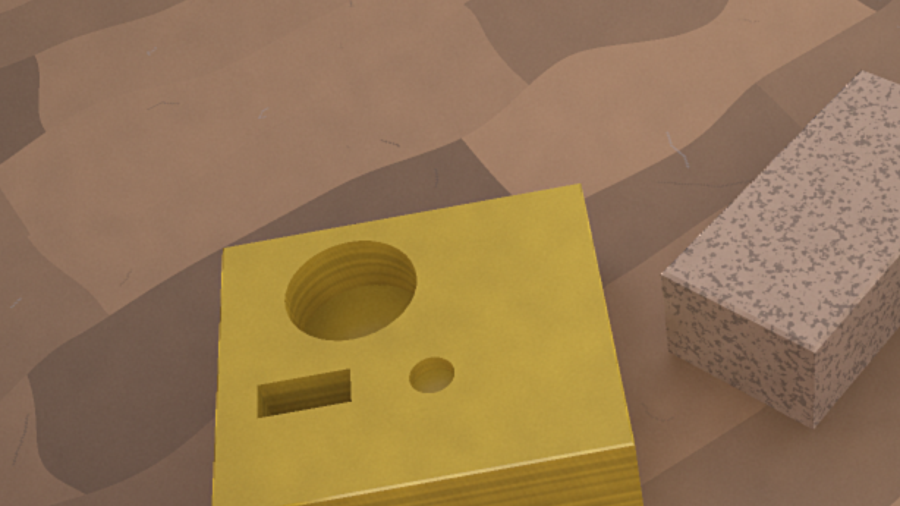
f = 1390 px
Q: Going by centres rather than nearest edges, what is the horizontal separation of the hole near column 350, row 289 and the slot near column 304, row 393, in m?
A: approx. 0.031 metres
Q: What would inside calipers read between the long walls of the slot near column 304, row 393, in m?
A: approx. 0.009 metres
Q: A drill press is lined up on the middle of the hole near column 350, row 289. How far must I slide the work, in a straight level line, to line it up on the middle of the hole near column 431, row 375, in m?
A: approx. 0.034 metres
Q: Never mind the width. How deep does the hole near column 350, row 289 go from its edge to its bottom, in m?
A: approx. 0.016 metres
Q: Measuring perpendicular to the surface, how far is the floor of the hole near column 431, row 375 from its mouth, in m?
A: approx. 0.004 metres
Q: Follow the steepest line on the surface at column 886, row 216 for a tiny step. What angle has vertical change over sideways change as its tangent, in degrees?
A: approx. 0 degrees
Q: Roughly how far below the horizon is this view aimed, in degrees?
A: approx. 45 degrees
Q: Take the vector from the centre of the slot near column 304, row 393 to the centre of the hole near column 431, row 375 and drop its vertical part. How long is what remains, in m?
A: approx. 0.028 metres
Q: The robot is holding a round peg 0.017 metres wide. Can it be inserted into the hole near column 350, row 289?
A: yes
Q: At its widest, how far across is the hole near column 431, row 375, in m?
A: approx. 0.010 metres
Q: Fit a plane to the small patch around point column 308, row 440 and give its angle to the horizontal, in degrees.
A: approx. 0 degrees
